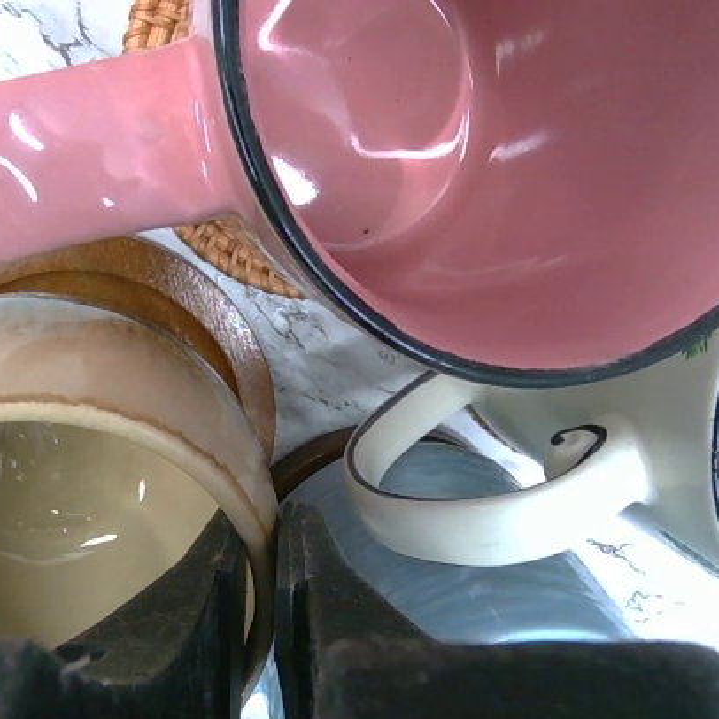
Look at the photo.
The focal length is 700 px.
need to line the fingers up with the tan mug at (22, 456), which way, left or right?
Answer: left
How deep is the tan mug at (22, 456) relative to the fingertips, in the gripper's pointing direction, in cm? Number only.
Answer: 2.9
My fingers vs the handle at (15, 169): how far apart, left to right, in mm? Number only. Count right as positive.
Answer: -25
